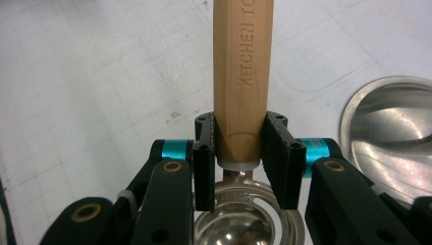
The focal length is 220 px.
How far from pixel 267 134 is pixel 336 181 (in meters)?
0.04

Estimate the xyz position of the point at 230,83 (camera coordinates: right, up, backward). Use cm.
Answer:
(0.6, 1.6, -9.1)

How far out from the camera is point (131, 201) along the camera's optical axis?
2.45 inches

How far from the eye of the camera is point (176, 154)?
0.267 ft

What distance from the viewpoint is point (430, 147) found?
0.19m

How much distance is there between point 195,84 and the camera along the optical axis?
226 millimetres

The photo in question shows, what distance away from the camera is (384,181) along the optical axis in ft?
0.61

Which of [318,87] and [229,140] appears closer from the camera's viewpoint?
[229,140]

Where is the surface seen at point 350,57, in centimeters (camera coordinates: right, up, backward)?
(14.2, 6.8, -23.3)

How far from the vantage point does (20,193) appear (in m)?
0.19

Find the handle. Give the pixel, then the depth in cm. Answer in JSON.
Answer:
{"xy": [243, 77], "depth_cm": 9.0}

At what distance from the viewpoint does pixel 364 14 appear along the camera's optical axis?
0.25 meters

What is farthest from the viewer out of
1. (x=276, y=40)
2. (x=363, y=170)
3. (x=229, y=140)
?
(x=276, y=40)

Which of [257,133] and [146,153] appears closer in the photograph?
[257,133]

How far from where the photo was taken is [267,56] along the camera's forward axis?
0.298 ft

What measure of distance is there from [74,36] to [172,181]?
26.8 cm

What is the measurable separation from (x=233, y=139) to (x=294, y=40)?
0.19 metres

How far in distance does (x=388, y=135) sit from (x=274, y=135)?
0.566ft
